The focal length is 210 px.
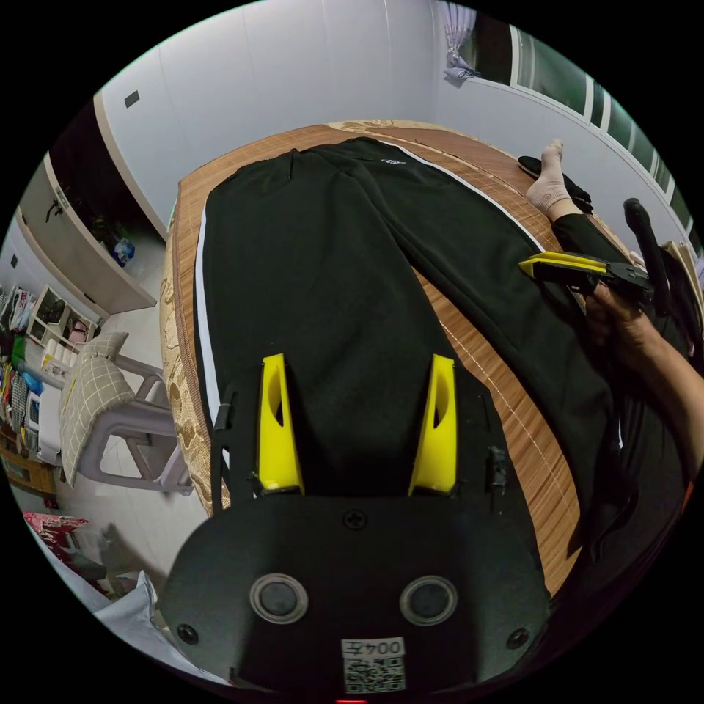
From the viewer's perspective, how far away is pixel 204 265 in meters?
0.268

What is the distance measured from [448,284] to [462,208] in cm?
24.2

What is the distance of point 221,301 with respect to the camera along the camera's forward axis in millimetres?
238

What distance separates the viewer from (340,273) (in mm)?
247

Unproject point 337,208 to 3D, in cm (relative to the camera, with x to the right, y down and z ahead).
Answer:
(-2.9, -24.9, 29.0)

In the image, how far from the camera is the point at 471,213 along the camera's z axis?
1.025 ft

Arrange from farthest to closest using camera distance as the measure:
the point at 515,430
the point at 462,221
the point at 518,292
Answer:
the point at 462,221 > the point at 518,292 > the point at 515,430

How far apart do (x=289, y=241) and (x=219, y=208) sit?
0.897ft

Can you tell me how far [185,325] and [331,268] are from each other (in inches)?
8.94

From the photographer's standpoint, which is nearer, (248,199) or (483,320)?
(483,320)

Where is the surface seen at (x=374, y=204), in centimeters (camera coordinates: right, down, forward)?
(3.1, -25.4, 28.4)

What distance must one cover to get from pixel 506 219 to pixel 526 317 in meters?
0.265

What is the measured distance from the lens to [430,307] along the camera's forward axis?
231 millimetres

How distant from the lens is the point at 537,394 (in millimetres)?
187

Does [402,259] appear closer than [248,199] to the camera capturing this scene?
Yes

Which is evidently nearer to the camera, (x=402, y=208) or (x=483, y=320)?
(x=483, y=320)

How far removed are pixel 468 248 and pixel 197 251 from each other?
1.558 feet

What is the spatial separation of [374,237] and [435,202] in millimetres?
201

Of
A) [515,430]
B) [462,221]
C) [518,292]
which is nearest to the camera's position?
[515,430]

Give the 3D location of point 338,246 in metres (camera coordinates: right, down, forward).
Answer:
(-0.024, -0.156, 0.264)

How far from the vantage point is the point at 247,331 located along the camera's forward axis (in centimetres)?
23.1

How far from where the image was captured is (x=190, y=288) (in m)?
0.265

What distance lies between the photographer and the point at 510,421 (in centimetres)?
18.6
